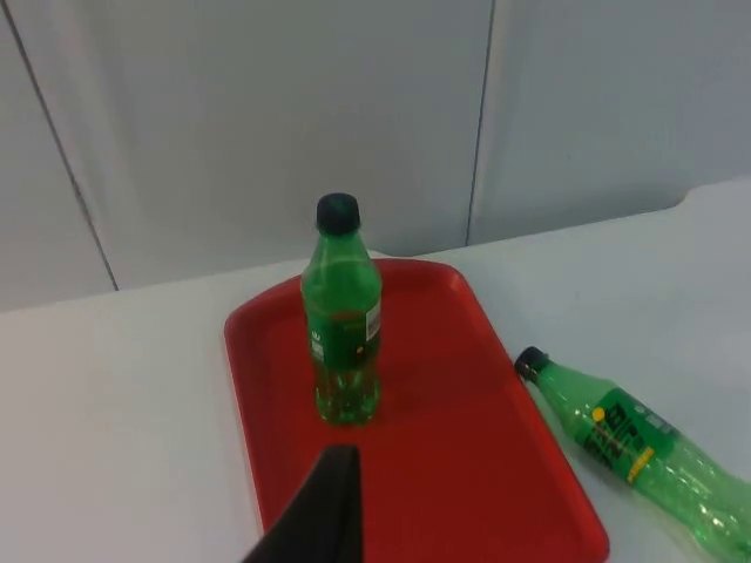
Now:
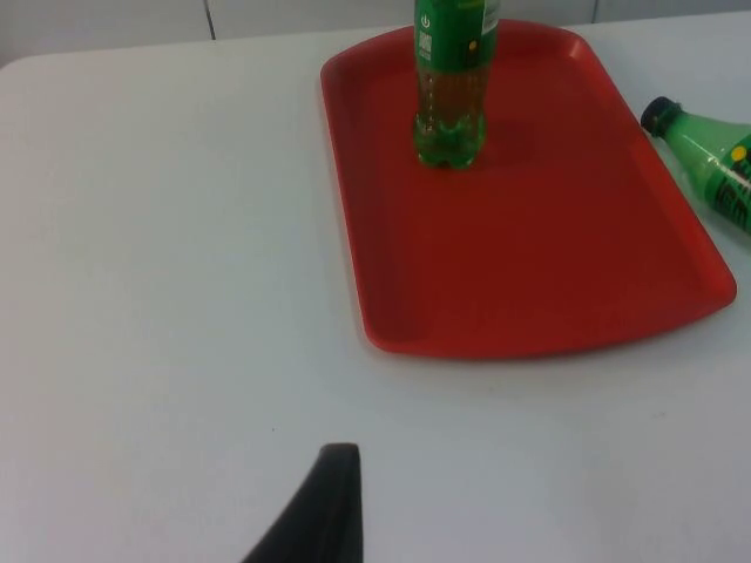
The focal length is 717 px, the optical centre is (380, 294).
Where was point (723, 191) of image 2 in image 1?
[590, 444]
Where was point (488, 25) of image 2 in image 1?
[372, 332]
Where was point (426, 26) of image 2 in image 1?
[317, 339]
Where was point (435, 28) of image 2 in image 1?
[326, 342]
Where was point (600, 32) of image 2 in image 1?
[473, 256]
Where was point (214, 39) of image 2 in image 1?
[116, 290]
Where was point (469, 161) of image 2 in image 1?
[369, 418]
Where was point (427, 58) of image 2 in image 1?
[321, 359]
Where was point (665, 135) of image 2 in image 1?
[537, 383]
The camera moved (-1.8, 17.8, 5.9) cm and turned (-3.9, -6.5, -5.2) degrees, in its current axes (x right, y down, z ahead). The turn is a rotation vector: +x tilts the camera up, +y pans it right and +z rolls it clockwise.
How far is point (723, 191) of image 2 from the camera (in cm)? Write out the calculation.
In image 1: (590, 444)
Lens distortion: small
Without the rotation = (590, 444) rotated by (3.9, 6.5, 5.2) degrees = (665, 421)
Parallax in y = 421 - 191 = 230 px
Pixels from centre = 421 - 294 = 127 px
Depth = (focal length * move down - pixels from centre * move ahead) / parallax = (717 * 17.8 - 127 * 5.9) / 230 = (12762.6 - 749.3) / 230 = 12013.3 / 230 = 52.2 cm
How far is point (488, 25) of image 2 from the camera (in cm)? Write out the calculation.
In image 1: (372, 332)
Lens distortion: small
Without the rotation = (372, 332) rotated by (3.9, 6.5, 5.2) degrees = (452, 286)
Parallax in y = 286 - 25 = 261 px
Pixels from centre = 286 - 294 = -8 px
Depth = (focal length * move down - pixels from centre * move ahead) / parallax = (717 * 17.8 - (-8) * 5.9) / 261 = (12762.6 - (-47.2)) / 261 = 12809.8 / 261 = 49.1 cm
